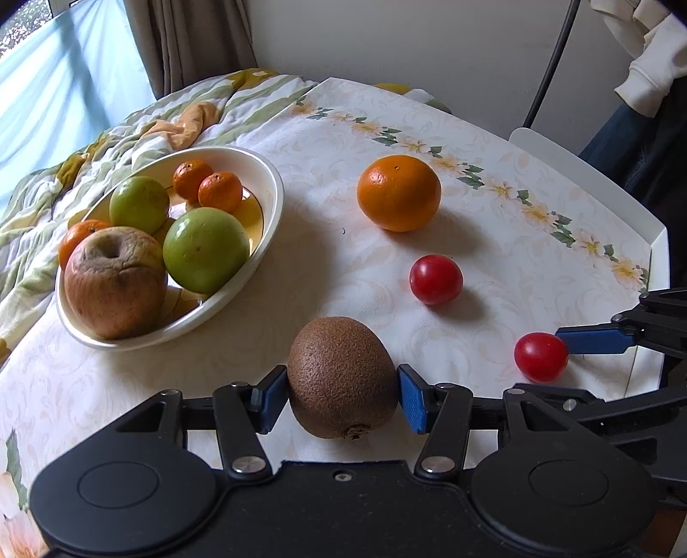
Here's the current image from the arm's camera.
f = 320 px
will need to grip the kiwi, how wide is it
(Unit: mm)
The kiwi is roughly 47mm across.
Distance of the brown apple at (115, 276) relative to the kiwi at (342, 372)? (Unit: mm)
distance from the kiwi at (342, 372) to the brown apple at (115, 276) is roughly 127mm
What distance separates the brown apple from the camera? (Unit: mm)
The brown apple has a depth from the camera of 137mm.
